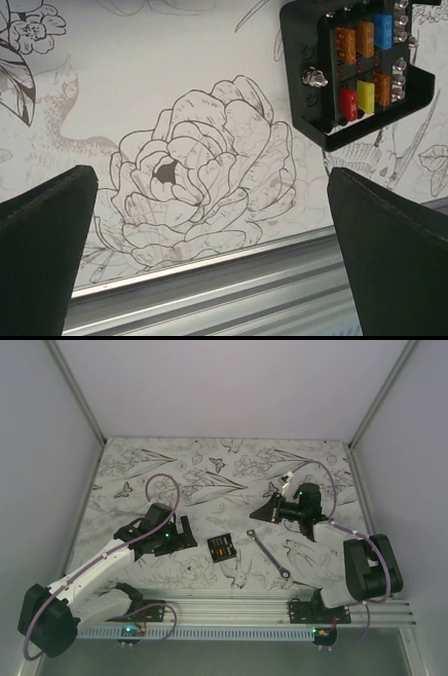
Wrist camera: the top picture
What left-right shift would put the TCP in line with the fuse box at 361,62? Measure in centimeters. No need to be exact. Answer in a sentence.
The lateral offset of the fuse box at 361,62 from the gripper fingertips is 9 cm to the right.
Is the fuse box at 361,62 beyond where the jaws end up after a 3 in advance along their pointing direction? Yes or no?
yes
